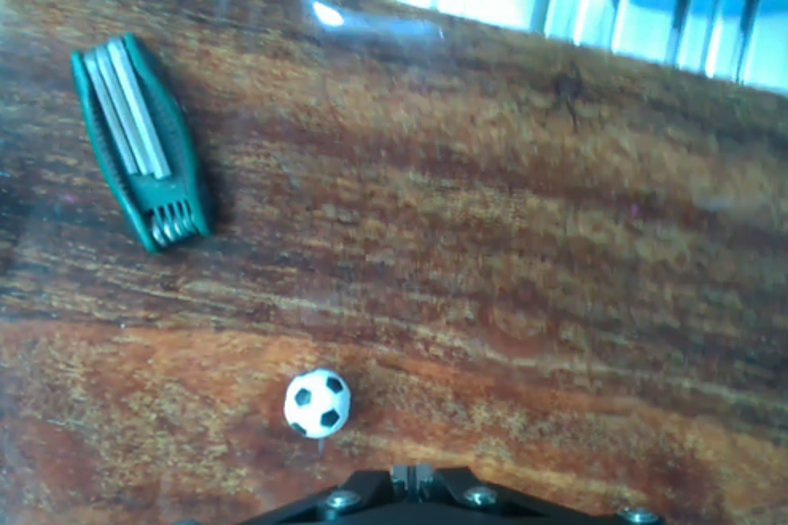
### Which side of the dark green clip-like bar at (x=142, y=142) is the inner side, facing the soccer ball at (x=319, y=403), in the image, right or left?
right

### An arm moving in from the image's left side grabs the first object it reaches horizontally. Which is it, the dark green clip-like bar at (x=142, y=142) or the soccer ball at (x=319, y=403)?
the dark green clip-like bar

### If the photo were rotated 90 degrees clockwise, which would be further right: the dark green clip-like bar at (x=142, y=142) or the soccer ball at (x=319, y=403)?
the dark green clip-like bar

